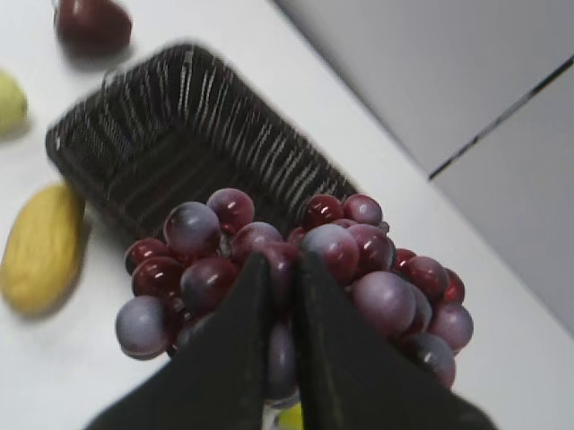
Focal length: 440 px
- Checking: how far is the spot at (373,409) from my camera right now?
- 5.8 centimetres.
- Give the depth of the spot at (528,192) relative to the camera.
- 57.9 centimetres.
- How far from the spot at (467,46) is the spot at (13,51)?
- 57.7 centimetres.
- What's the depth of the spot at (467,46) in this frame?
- 57.1 centimetres.
